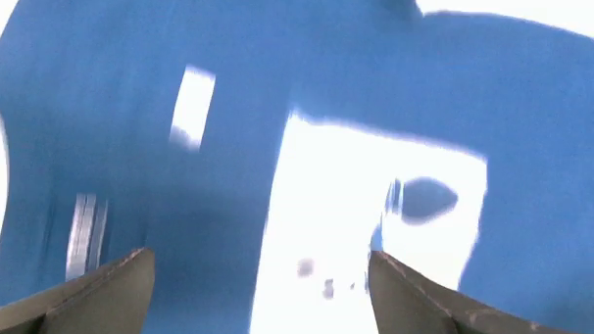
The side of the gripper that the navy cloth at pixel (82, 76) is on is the left.
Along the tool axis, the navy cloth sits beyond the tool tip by 0.118 m.
